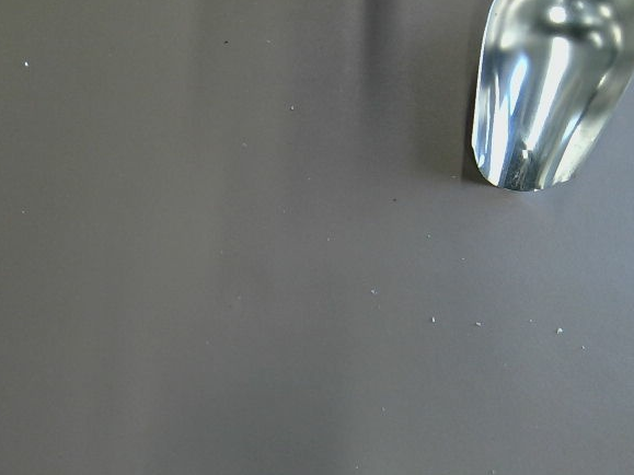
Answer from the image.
Prompt: Give me the depth of the point at (477, 443). Measure in centimetres.
Response: About 32.1 centimeters

Prompt: What's the depth of the point at (231, 115) in this frame, in centimetres?
Response: About 36.0 centimeters

Prompt: distance from the point at (237, 262) to the point at (477, 443), in centimetres?
Response: About 19.5 centimeters

Prompt: Estimate depth: the point at (599, 37). Measure in centimetres.
Response: About 33.1 centimeters

Prompt: Measure the point at (553, 73) to the point at (292, 73), straight line. Measure in centimetres.
Response: About 17.5 centimeters

Prompt: What distance separates the point at (292, 73) from the camera, in centimetres?
Response: About 36.3 centimeters

